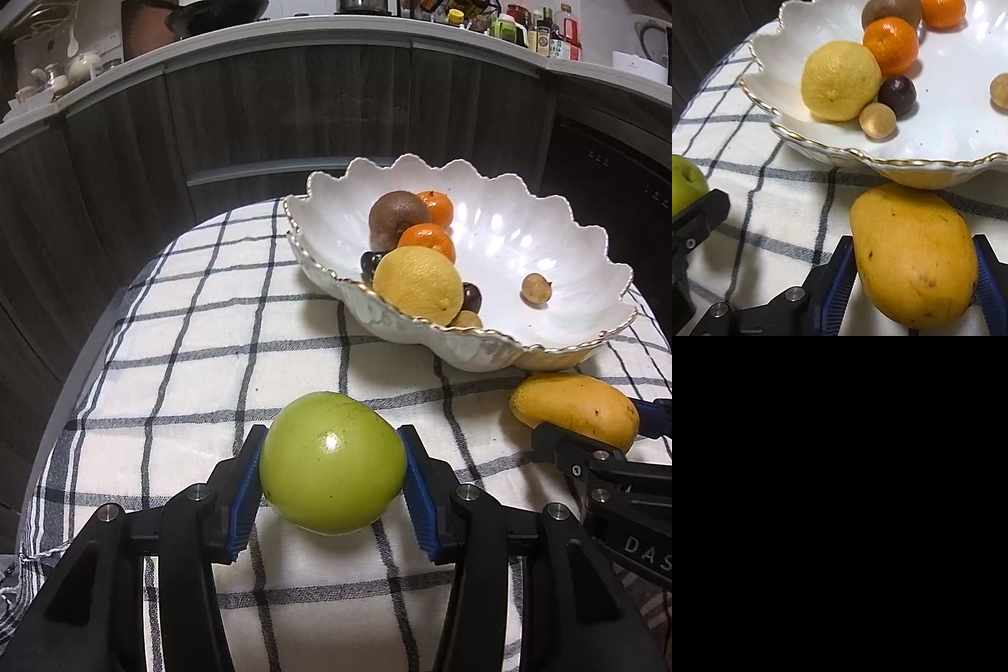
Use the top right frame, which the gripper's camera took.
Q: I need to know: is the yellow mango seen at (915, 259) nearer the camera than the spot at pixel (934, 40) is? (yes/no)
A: yes
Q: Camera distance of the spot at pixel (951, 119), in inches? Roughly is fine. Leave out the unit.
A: 7
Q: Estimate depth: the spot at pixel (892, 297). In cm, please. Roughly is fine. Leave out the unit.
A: 8
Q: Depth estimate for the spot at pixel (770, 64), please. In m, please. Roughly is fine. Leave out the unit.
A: 0.20
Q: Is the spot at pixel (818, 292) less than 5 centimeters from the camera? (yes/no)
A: no
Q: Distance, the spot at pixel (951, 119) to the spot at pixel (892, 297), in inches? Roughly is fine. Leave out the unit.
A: 5
